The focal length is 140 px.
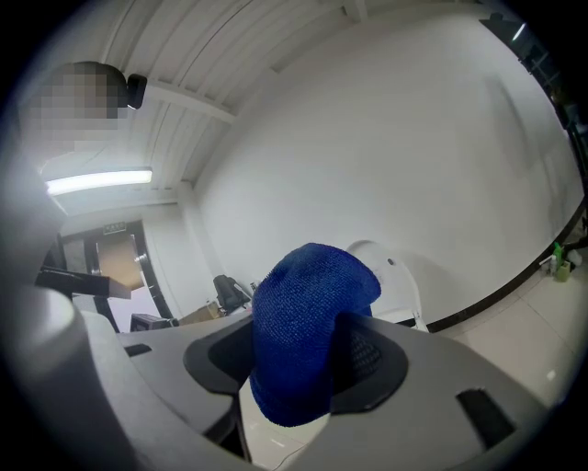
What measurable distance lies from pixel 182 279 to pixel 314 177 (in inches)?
82.67

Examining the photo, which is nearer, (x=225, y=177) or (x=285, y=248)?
(x=285, y=248)

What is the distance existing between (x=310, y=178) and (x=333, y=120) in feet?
1.461

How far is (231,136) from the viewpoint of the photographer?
126.6 cm

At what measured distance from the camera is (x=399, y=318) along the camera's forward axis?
571 millimetres

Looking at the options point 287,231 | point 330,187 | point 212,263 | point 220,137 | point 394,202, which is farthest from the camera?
point 212,263

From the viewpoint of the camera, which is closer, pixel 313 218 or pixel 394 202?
pixel 394 202

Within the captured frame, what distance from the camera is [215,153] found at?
145.0cm

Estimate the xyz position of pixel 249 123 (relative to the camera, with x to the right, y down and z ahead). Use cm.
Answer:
(-44.8, -110.3, 112.2)

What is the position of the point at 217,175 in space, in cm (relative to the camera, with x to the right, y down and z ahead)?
(-94.2, -72.8, 148.5)

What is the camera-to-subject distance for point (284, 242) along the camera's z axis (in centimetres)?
113.7

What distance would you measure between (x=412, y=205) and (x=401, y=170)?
0.212m

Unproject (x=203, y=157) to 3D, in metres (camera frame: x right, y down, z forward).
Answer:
(-1.253, -1.062, 1.561)

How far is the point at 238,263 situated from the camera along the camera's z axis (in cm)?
153.2

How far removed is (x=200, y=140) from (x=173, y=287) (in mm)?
1930

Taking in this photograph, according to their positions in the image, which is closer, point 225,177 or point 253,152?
point 253,152

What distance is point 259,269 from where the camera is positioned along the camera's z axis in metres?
1.352

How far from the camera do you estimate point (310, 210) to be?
3.205ft

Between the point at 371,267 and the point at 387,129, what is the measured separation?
33.46 inches

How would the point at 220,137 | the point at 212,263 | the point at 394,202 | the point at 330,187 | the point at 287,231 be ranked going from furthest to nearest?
the point at 212,263
the point at 220,137
the point at 287,231
the point at 330,187
the point at 394,202

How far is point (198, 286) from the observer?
170.9 centimetres

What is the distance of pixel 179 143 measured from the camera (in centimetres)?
116.9

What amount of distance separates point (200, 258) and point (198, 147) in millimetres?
1471
